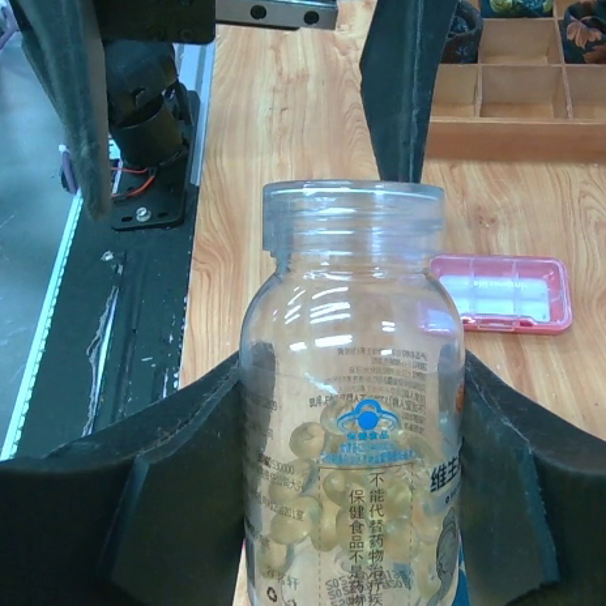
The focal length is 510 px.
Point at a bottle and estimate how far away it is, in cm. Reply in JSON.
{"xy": [351, 334], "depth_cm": 9.3}
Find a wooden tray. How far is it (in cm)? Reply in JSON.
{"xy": [520, 103], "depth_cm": 54.8}
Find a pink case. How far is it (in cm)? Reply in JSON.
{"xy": [503, 293], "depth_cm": 41.5}
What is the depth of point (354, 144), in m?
0.535
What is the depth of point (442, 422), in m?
0.101
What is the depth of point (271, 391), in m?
0.097
